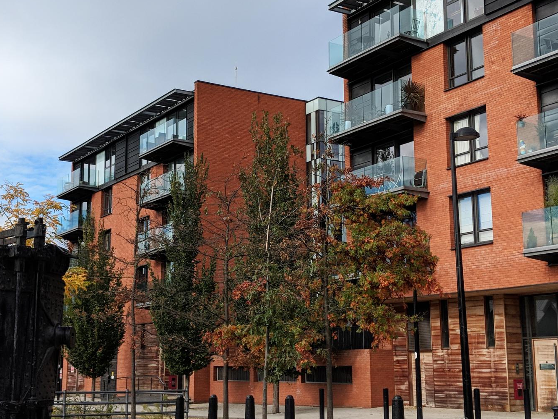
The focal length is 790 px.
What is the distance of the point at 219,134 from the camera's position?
40068 mm

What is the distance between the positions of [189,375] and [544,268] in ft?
55.5

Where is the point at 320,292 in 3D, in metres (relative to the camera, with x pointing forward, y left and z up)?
(16.22, -0.85, -1.70)

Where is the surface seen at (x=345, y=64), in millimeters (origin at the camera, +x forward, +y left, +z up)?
(32619, -2719, 5938)

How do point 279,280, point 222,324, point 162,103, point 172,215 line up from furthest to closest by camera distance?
point 162,103 → point 172,215 → point 222,324 → point 279,280

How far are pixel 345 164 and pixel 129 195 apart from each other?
56.2 ft

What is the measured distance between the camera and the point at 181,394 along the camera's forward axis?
21655 millimetres

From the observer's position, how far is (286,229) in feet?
53.4

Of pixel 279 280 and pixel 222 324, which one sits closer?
pixel 279 280

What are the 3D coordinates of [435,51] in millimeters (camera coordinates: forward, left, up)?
(29944, -5863, 5901)

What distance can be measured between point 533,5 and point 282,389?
20875 mm

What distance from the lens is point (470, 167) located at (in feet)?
91.6

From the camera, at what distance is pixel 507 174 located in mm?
26613

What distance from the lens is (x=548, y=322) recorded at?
26898 millimetres

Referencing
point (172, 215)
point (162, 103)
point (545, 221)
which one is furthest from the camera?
point (162, 103)

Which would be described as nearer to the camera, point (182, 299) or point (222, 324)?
point (222, 324)

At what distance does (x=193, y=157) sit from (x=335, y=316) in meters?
24.6

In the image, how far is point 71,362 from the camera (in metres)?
35.4

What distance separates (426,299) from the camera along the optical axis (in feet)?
99.0

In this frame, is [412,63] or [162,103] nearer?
[412,63]

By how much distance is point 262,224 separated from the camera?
49.7ft

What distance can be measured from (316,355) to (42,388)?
890cm

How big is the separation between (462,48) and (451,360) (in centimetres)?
1139
